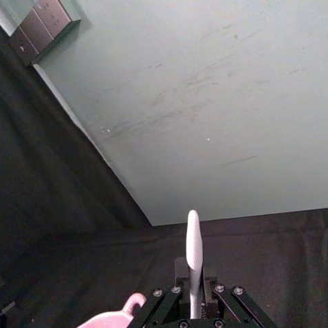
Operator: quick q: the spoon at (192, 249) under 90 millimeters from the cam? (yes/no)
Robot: no
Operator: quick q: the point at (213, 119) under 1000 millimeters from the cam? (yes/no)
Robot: yes
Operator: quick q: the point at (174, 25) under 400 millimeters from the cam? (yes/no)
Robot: no
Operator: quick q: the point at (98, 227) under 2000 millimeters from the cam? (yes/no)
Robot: yes
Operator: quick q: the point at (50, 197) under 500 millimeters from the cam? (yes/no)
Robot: no
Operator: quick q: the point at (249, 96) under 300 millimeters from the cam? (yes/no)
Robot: no
